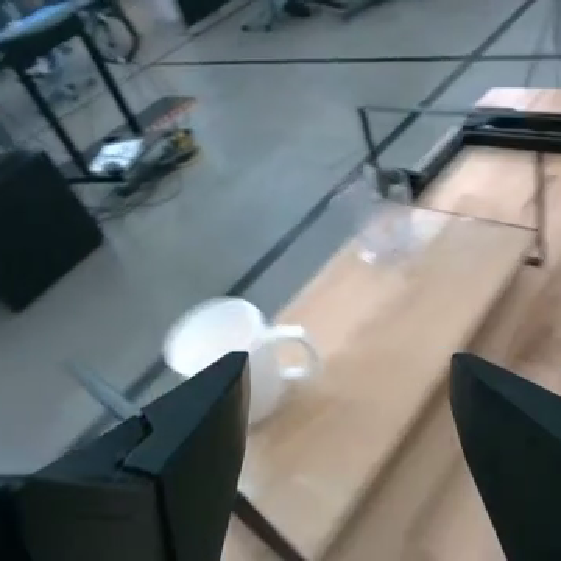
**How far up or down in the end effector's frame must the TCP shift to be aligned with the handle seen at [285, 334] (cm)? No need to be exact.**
In gripper coordinates, the vertical correction needed to align with the handle seen at [285, 334] is 13 cm down.

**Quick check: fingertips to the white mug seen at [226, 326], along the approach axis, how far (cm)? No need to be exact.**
It's 31 cm.

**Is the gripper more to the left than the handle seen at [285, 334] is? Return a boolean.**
False

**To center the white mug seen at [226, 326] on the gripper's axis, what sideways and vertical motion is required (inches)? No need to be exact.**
Go 3 in to the left and 5 in down.

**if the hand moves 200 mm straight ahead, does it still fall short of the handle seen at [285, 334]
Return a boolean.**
True

